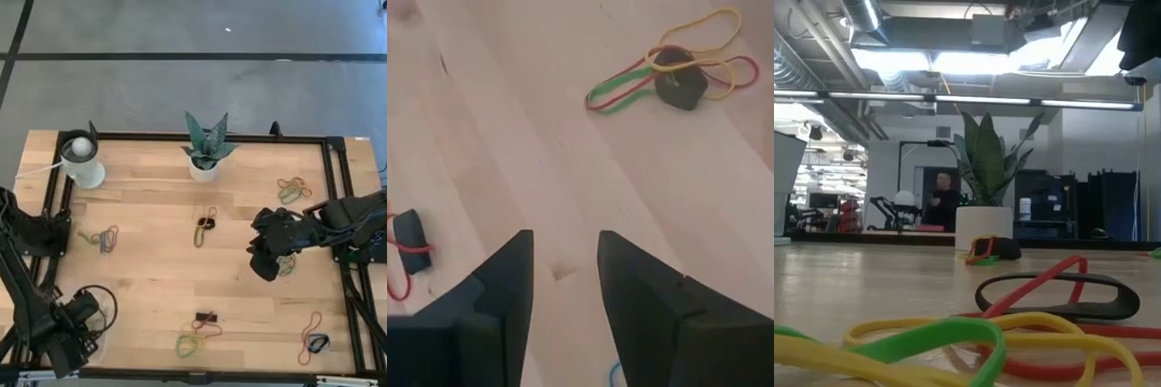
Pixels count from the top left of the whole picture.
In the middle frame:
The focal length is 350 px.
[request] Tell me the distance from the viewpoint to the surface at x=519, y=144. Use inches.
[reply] around 12.7 inches
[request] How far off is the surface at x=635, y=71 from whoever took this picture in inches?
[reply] around 12.5 inches
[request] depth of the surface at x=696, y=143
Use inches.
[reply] around 11.7 inches
